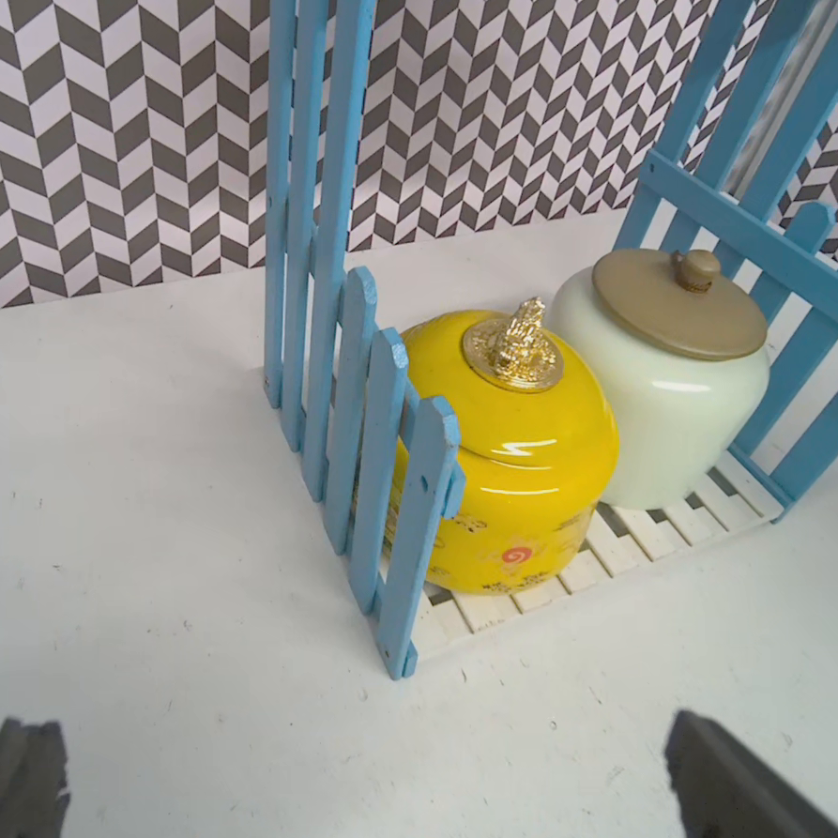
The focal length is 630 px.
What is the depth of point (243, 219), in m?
0.526
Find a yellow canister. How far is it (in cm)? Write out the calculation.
Position in the image: (520, 390)
Edges: (502, 314), (531, 584)
Span in the image = √((531 − 502)² + (584 − 314)²) = 272 px
Real span ≈ 12.6 cm
Depth = focal length × real span / span in the image = 630 × 12.6 / 272 = 29.2 cm
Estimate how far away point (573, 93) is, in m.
0.612
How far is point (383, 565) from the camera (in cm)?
33.5
